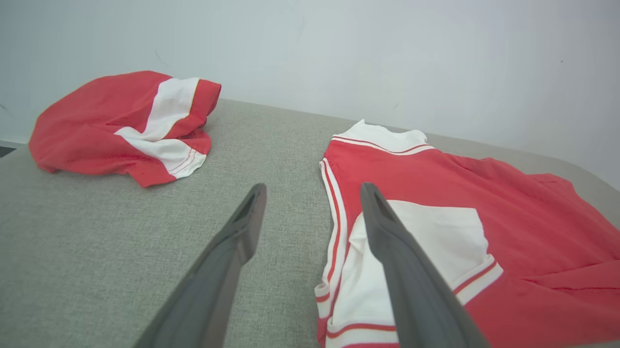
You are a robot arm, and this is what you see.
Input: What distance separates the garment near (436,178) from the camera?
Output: About 11.3 inches.
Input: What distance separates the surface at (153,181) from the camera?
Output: About 8.5 inches.
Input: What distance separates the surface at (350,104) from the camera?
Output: About 23.9 inches.
